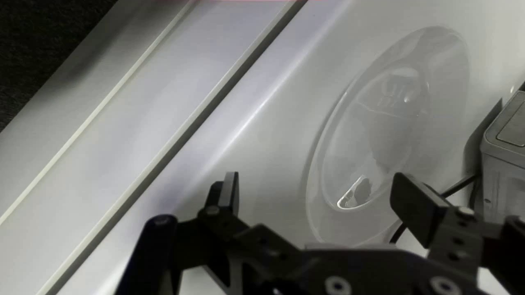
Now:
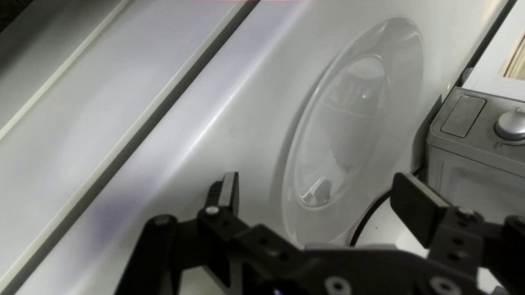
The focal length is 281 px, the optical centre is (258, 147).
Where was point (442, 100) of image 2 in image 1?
[502, 104]
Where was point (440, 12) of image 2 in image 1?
[496, 13]
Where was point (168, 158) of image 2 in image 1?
[206, 156]
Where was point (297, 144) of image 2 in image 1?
[323, 148]
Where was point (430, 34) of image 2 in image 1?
[482, 36]
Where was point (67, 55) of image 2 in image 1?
[133, 60]
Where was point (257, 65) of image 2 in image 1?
[285, 77]
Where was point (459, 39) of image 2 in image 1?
[524, 39]
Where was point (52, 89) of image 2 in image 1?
[121, 90]
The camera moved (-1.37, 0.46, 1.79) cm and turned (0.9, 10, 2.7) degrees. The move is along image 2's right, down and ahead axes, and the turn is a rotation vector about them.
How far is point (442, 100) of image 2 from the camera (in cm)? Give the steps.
In image 1: (502, 104)
Lens distortion: small
With the camera's turn undone = (502, 104) rotated by (-0.9, -10, -2.7) degrees = (424, 104)
Disparity in x = 424 - 442 = -18 px
Pixels from centre = 424 - 258 = 166 px
Depth = (focal length * move right - pixels from centre * move ahead) / disparity = (281 * (-1.37) - 166 * 1.79) / (-18) = (-384.97 - 297.14) / (-18) = -682.11 / (-18) = 37.9 cm
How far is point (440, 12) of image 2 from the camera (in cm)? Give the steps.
In image 1: (496, 13)
Lens distortion: small
With the camera's turn undone = (496, 13) rotated by (-0.9, -10, -2.7) degrees = (415, 25)
Disparity in x = 415 - 440 = -25 px
Pixels from centre = 415 - 258 = 157 px
Depth = (focal length * move right - pixels from centre * move ahead) / disparity = (281 * (-1.37) - 157 * 1.79) / (-25) = (-384.97 - 281.03) / (-25) = -666 / (-25) = 26.6 cm
